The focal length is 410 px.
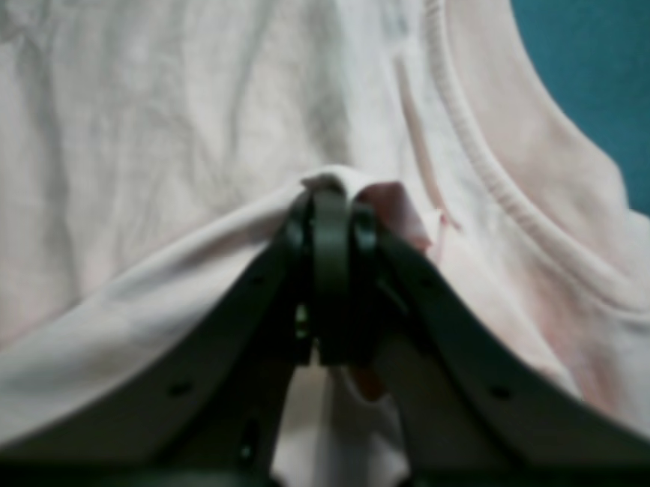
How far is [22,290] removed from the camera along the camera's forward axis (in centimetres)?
20.1

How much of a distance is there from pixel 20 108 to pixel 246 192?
0.552 feet

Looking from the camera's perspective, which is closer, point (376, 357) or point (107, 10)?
point (376, 357)

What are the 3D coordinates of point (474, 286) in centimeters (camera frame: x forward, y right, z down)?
(11.8, 4.4, 1.3)

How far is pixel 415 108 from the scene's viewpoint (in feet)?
0.470

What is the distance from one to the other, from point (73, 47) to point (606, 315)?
27.8 centimetres

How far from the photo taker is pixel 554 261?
0.381 feet

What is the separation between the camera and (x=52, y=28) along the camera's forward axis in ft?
0.795

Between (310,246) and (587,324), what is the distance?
0.079 meters

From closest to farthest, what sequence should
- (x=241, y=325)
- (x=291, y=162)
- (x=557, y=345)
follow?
(x=241, y=325), (x=557, y=345), (x=291, y=162)

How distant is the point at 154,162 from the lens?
0.186 m

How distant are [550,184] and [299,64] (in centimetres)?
10.5

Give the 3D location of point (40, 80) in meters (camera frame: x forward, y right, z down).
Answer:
(0.235, -0.159, -0.092)

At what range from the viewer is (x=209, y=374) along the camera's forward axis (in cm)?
6.1

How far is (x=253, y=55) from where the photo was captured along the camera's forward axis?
0.177 meters

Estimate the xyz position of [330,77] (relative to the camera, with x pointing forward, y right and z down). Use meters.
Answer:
(0.156, 0.002, -0.063)

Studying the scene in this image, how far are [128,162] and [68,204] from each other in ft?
0.126

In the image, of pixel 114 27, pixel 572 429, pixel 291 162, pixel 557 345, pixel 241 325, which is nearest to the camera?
pixel 572 429

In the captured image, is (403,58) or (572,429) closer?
(572,429)

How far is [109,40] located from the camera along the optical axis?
21.9cm

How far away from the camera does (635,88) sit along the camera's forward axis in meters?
0.120

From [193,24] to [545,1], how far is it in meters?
0.153

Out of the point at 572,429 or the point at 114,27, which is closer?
the point at 572,429
